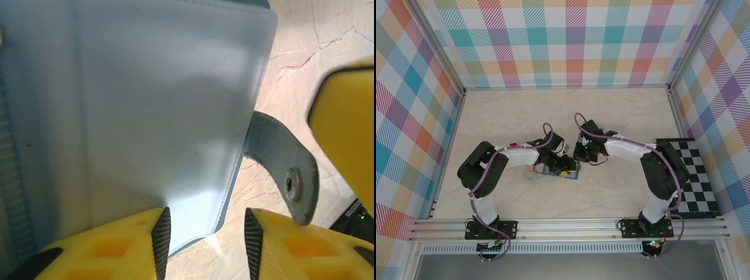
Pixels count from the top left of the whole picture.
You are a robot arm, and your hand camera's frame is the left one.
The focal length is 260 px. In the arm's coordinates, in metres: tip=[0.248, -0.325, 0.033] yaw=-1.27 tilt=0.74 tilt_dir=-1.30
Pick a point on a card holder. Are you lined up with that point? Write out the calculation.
Card holder: pixel (130, 98)
Spot straight below the gripper: (193, 209)
Gap right in the picture ~ -0.019 m
Gap up in the picture ~ 0.052 m
Picture right, in the arm's axes = (cos(yaw), sin(yaw)) = (cos(-1.27), sin(-1.27)) = (0.296, -0.955)
Picture up, in the arm's axes = (-sin(yaw), cos(yaw)) = (0.955, 0.296)
Move = gap right * picture right + gap up * picture up = -0.019 * (0.296, -0.955) + 0.052 * (0.955, 0.296) = (0.044, 0.034) m
Target = tip + move = (0.248, -0.325) + (0.044, 0.034) = (0.292, -0.291) m
Length of the move = sqrt(0.044**2 + 0.034**2) = 0.056 m
Lined up (within 0.02 m)? 0.056 >= 0.02, so no
